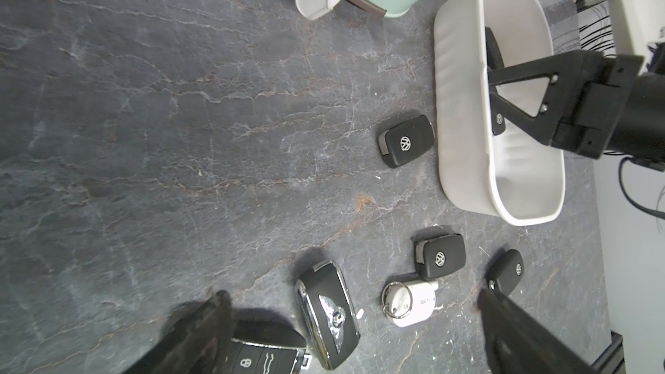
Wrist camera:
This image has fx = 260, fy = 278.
sideways move needed to align with the white tag near (x=409, y=301)? A rough figure will do. Spell it out.
right: forty-six millimetres
Would the gripper still be short of the badged key near (x=405, y=144) after advancing 74 millimetres in the direction it points?
yep
How far is the winged-emblem key near (x=328, y=315) from the fingertips, broken down into sideways, up-down and forward-back? A rough figure will do. Spell it out.
left: eighteen millimetres, then down: eighty millimetres, then forward: forty-seven millimetres
In the camera's picture, would you move the gripper up or down to point at the white tag near (x=409, y=301)?
down
Which way should I jog the tool to line it up with the badged key near (x=405, y=144), left or right?
right
